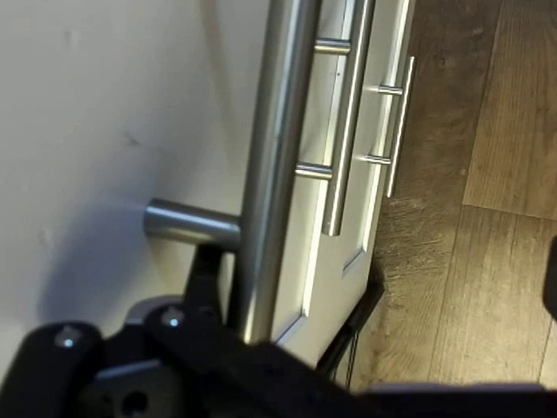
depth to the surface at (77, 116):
0.128 m.
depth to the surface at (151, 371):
0.111 m.
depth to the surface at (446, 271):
1.012 m.
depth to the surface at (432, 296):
1.024 m.
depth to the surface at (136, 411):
0.115 m.
